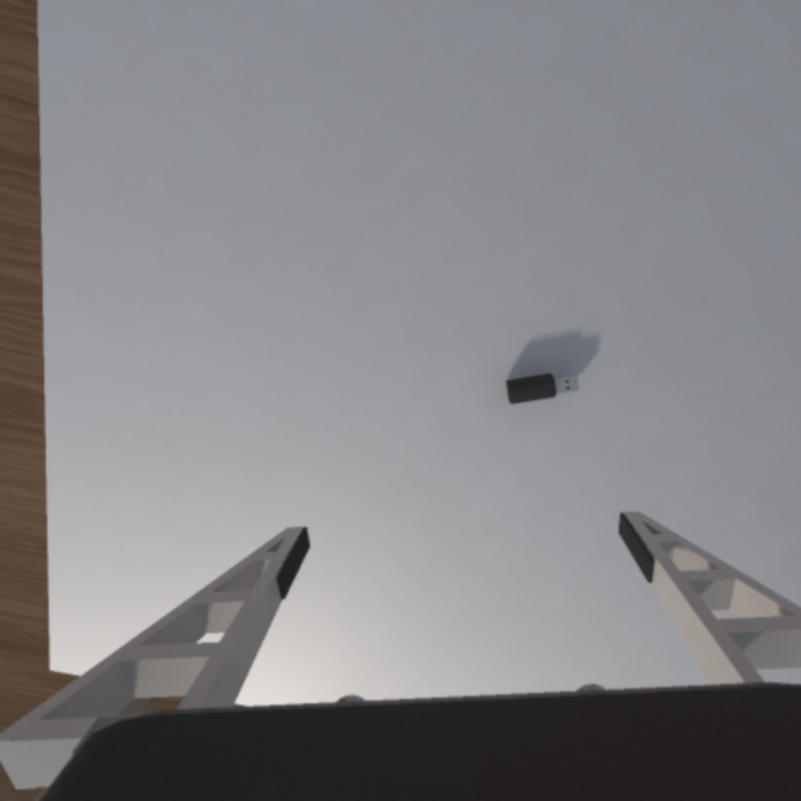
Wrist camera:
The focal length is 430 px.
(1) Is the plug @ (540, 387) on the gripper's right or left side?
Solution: right
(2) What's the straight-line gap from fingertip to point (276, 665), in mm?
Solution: 240
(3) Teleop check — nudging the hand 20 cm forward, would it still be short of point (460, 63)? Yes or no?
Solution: no
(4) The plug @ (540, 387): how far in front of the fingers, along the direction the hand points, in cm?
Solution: 9.9
